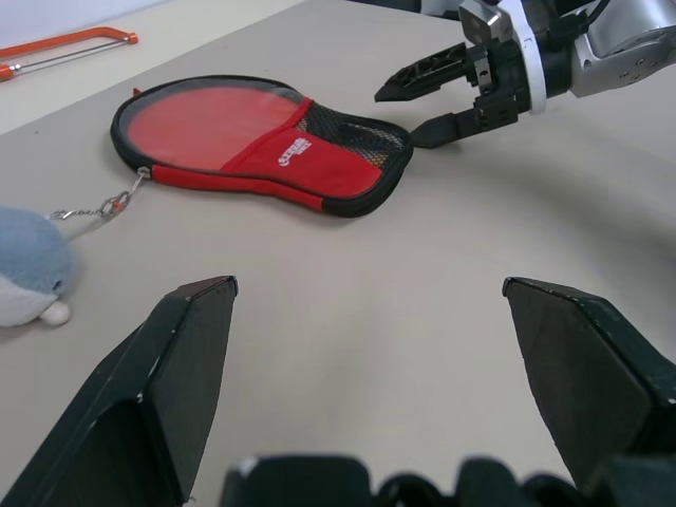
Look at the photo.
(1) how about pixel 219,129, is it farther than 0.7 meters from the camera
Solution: Nope
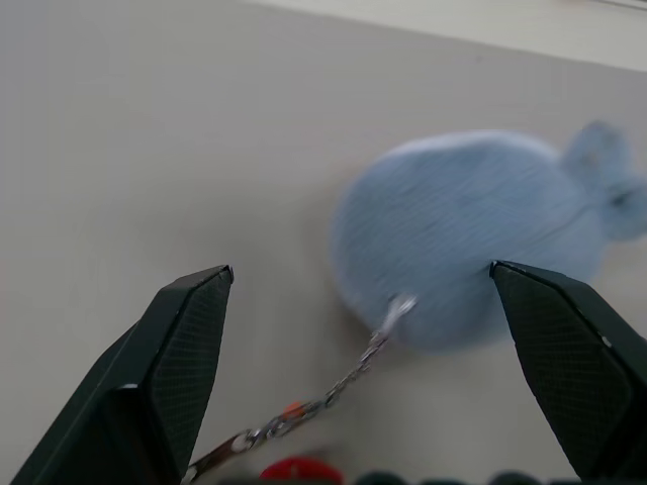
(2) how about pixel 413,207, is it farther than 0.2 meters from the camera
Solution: Nope
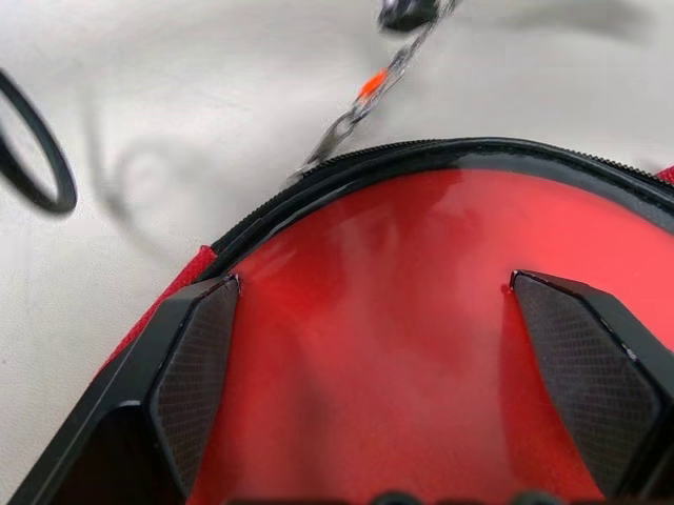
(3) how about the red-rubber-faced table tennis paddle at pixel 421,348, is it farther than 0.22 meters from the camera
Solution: Nope
